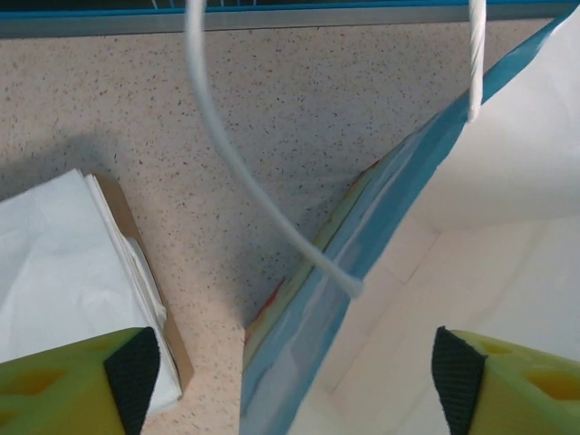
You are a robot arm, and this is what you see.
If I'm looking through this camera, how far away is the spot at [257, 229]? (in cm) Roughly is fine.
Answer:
37
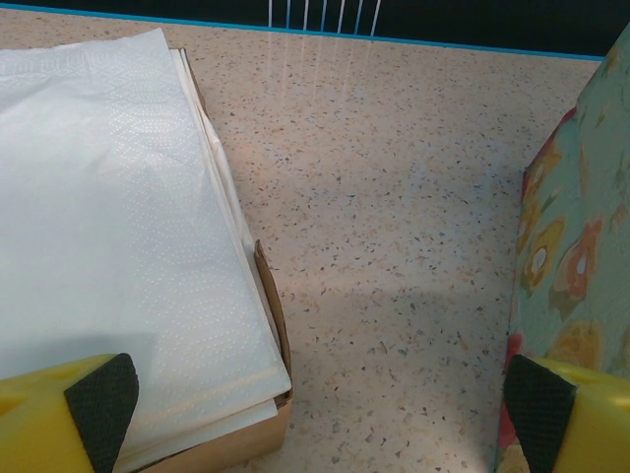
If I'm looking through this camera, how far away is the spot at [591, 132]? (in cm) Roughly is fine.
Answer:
18
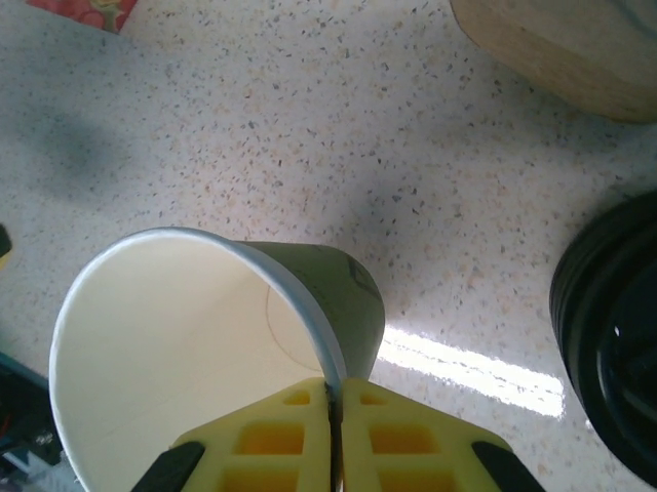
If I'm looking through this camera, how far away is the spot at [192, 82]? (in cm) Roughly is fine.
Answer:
25
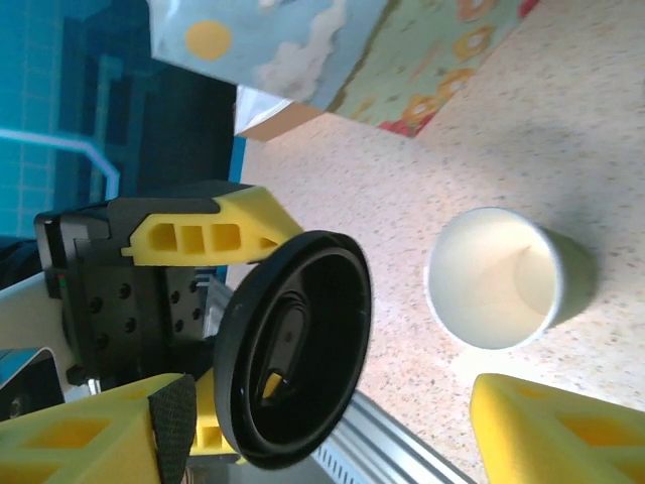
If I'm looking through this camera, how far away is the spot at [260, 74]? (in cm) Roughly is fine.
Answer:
30
